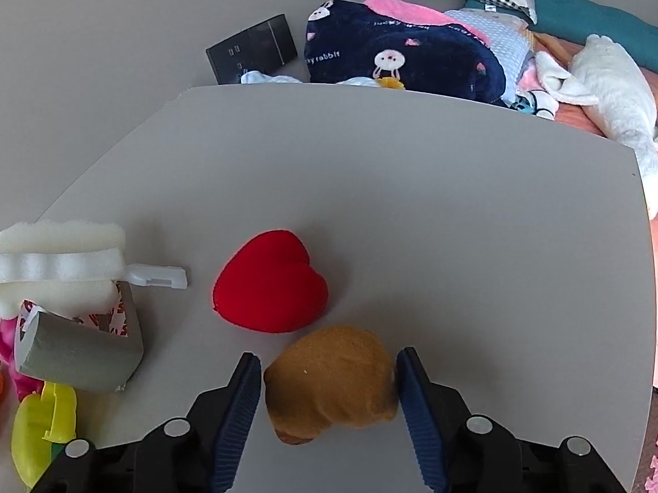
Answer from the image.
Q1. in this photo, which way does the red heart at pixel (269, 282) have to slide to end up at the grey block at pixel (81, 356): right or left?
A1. left

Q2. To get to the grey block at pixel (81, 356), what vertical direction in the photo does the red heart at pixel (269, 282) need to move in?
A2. down

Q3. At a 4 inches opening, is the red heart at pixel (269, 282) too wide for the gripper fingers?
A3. No

